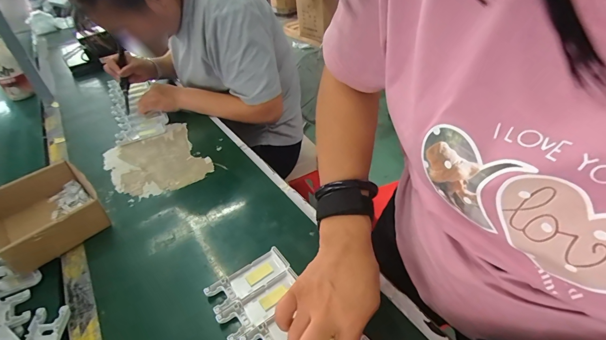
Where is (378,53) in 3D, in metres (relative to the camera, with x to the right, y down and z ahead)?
(0.069, -0.107, 0.295)

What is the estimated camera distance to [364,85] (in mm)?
324

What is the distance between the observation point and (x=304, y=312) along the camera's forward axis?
1.003 feet

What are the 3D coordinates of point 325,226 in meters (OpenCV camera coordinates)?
(0.024, 0.060, 0.335)

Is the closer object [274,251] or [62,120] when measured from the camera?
[274,251]

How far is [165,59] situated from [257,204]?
642 mm

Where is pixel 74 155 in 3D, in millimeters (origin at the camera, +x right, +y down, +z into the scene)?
(-500, -31, 674)

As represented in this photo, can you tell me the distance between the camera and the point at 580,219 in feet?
0.530

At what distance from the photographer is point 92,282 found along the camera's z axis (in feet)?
1.383

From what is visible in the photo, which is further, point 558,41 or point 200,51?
point 200,51

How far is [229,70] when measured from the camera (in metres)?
0.688

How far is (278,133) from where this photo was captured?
89.1cm

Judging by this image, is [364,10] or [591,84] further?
[364,10]

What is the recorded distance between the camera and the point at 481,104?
0.188 metres

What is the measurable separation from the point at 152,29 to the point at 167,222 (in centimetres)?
50.4

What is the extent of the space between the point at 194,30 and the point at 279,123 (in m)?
0.316

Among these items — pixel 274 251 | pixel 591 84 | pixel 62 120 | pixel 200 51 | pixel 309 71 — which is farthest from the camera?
pixel 309 71

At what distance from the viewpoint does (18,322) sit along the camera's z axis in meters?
0.372

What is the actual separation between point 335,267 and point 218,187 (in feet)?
1.027

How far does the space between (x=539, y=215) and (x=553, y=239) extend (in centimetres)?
1.4

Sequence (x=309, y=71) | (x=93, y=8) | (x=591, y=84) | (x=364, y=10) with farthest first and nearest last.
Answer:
(x=309, y=71) → (x=93, y=8) → (x=364, y=10) → (x=591, y=84)

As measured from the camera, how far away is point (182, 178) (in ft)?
1.889

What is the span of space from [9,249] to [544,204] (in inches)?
22.74
